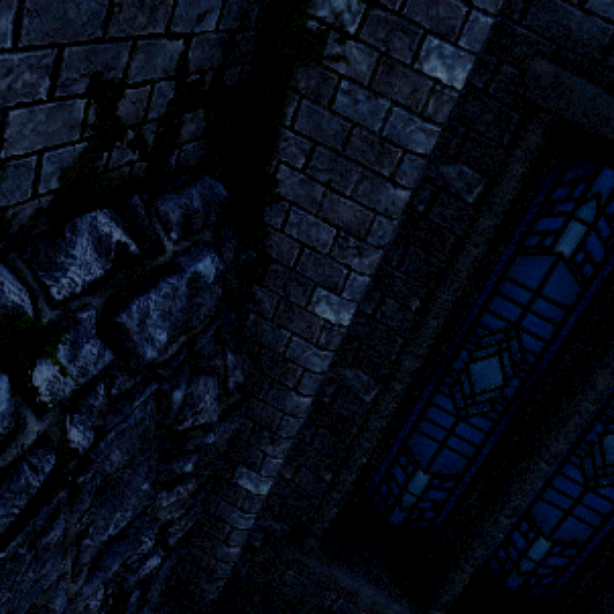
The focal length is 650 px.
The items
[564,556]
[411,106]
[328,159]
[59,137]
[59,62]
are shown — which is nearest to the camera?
[59,62]

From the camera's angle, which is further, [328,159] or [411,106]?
[328,159]

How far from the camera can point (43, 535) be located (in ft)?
9.72

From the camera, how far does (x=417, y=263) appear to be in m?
3.71

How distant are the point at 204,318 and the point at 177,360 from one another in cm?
25

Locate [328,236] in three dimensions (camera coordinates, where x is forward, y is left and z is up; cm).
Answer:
(354, -14, 39)

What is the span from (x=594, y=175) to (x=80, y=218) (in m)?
2.63

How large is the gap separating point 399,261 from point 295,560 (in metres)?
2.47

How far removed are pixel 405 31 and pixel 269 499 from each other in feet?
11.3

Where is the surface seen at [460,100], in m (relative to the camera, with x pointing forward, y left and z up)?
(3.22, -0.81, 1.08)

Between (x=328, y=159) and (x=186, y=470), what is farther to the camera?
(x=186, y=470)

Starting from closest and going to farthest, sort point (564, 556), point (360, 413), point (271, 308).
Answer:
1. point (271, 308)
2. point (360, 413)
3. point (564, 556)

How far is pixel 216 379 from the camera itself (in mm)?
3890

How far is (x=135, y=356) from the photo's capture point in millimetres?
3079

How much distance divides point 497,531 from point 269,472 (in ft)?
5.01

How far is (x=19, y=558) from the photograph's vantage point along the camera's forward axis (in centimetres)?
283

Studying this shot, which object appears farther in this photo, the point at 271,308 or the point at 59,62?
the point at 271,308

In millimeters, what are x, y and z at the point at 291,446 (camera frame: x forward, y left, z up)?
(4525, 60, -911)

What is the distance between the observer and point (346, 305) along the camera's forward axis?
12.1 ft

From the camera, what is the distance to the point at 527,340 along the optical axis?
4030 mm

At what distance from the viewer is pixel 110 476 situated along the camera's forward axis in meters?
3.47

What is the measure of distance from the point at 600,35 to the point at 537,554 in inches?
144

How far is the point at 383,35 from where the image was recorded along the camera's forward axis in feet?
9.72
